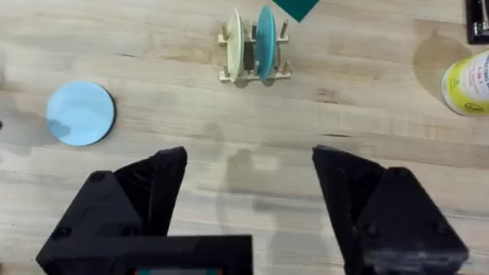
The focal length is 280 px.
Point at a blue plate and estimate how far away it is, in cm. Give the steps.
Pixel: (80, 114)
Edges: (46, 113), (114, 113)
Span in pixels = 114 - 46 = 68 px
Real span ~ 11.9 cm
Distance = focal length * real span / span in pixels = 280 * 11.9 / 68 = 49.0 cm
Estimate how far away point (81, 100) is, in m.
0.493
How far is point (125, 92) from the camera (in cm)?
50.2
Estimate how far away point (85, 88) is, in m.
0.495
